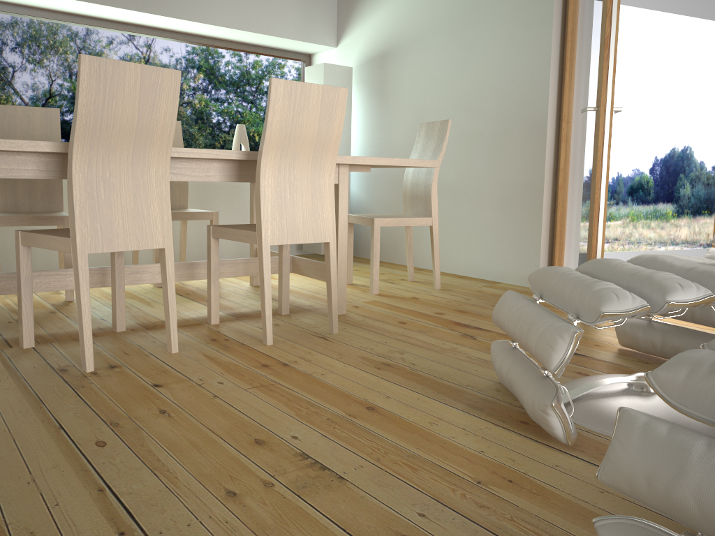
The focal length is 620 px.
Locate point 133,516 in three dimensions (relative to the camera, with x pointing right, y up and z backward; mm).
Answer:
(-427, -509, -1181)

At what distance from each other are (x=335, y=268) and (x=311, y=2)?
11.0ft

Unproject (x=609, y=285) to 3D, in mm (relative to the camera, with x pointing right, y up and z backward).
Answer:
(641, -91, -1577)

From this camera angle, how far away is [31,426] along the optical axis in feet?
5.21

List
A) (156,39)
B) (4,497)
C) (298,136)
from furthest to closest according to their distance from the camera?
(156,39), (298,136), (4,497)

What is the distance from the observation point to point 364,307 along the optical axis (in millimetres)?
3174

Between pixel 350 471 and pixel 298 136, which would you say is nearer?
pixel 350 471

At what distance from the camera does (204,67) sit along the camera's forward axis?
5.10m

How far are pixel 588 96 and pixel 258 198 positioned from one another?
6.01 feet

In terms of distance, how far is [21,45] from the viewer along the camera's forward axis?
4.27m

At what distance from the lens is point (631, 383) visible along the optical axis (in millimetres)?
1770

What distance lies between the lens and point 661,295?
1507 mm

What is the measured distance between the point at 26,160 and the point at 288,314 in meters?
1.31

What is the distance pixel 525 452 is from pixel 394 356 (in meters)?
0.85

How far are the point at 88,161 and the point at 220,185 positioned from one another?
2.82 meters

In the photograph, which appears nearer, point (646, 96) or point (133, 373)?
point (133, 373)

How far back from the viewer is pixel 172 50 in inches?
194

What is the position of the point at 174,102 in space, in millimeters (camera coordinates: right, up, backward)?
(-643, 516, -2171)

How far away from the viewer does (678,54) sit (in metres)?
21.0

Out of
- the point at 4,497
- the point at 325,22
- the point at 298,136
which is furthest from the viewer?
the point at 325,22

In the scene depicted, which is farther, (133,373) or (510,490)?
(133,373)

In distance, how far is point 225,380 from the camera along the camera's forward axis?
78.0 inches

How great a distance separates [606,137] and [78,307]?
2.37 metres
